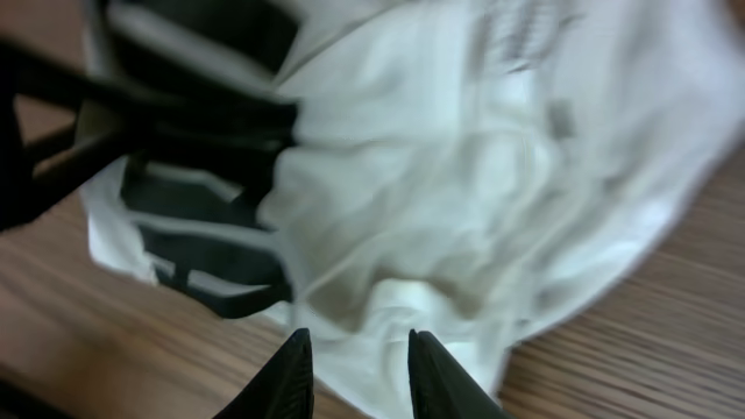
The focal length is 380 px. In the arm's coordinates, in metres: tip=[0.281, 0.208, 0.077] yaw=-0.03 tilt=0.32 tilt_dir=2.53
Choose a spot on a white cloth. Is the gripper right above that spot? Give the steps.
White cloth: at (518, 126)
Going straight down, the gripper lands at: (419, 240)
Offset right in the image ≈ 0.037 m
Offset up in the image ≈ 0.052 m
Image right, in the arm's axes = (cos(yaw), sin(yaw)) = (cos(-0.03), sin(-0.03)) = (1.000, -0.030)
Image up, in the arm's axes = (-sin(yaw), cos(yaw)) = (0.030, 1.000)
Move = offset right × image right + offset up × image up = 0.037 × (1.000, -0.030) + 0.052 × (0.030, 1.000) = (0.039, 0.051) m
New position = tip + move = (0.281, 0.208) + (0.039, 0.051) = (0.320, 0.259) m
Length of the move = √(0.039² + 0.051²) = 0.064 m
Lined up (within 0.02 m)? 0.064 ≥ 0.02, so no
